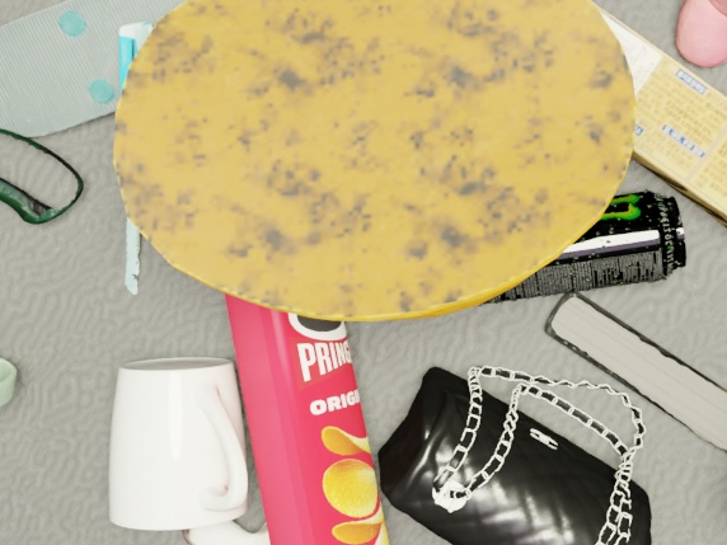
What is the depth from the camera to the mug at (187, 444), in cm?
67.7
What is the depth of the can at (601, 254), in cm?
67.8
